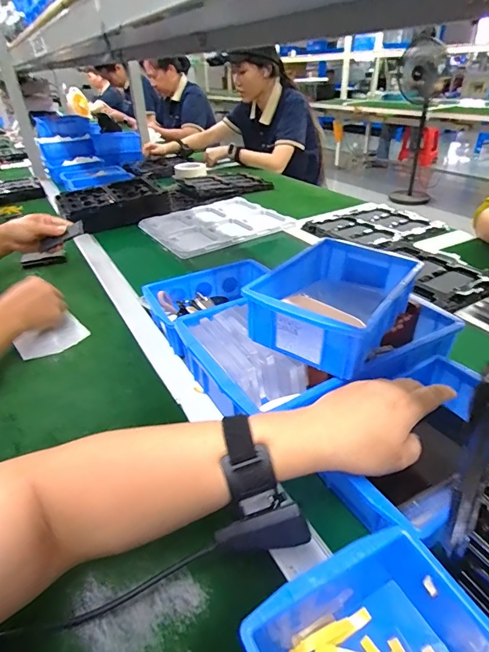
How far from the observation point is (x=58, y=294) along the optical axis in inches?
24.57

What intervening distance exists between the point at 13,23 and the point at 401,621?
2082mm

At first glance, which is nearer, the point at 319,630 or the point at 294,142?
the point at 319,630

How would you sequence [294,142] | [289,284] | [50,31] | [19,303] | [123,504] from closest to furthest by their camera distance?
[123,504], [289,284], [19,303], [50,31], [294,142]

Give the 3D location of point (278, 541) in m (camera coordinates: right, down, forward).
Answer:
(0.025, 0.159, 0.290)

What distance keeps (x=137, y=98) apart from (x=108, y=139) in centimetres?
21.9

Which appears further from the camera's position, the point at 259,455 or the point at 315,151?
the point at 315,151

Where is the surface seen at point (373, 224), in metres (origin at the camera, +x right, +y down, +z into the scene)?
(0.314, -0.247, 0.958)

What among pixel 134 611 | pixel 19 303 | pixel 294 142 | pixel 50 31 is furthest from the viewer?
pixel 294 142

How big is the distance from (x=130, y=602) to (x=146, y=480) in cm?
10.9

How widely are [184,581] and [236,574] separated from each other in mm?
42

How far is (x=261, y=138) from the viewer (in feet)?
5.831

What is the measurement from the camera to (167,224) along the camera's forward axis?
1.107 m

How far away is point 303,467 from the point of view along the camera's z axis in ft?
0.949

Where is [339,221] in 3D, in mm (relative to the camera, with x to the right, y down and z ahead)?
(242, -265, 1000)

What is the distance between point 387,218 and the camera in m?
0.981

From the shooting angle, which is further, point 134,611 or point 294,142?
point 294,142

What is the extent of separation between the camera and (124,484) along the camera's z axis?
0.896 ft

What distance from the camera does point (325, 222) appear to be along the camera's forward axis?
3.286 ft

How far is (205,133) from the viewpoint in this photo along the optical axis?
1862 millimetres

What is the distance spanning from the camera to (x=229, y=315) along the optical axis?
1.665 feet

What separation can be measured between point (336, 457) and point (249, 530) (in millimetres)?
83
